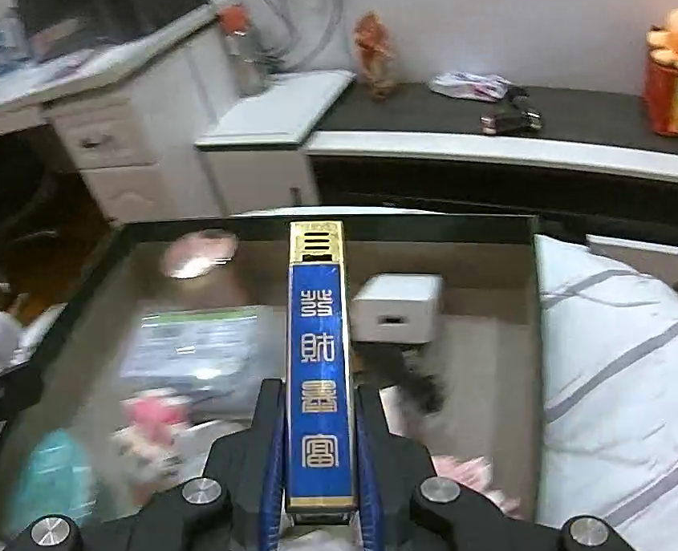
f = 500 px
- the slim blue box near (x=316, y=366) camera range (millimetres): 114
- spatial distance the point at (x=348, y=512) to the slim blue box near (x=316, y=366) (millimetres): 35
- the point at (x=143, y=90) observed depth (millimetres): 1010
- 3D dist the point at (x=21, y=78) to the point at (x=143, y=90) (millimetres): 724
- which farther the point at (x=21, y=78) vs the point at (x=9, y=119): point at (x=21, y=78)
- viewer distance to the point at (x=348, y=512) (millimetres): 94
